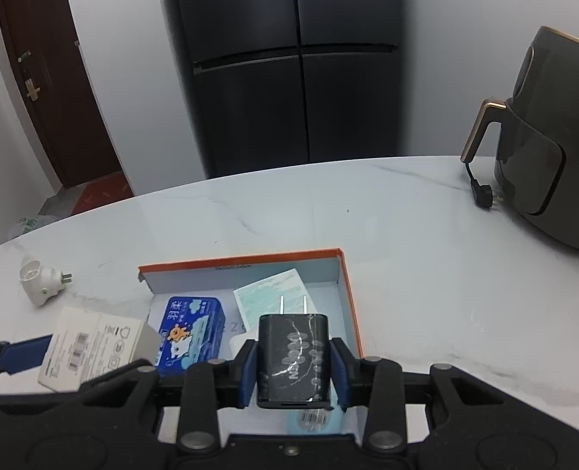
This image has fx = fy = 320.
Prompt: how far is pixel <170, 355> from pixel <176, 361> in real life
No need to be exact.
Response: Approximately 1 cm

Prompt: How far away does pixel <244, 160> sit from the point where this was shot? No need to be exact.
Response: Approximately 135 cm

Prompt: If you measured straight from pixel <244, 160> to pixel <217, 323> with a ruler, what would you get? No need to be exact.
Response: Approximately 113 cm

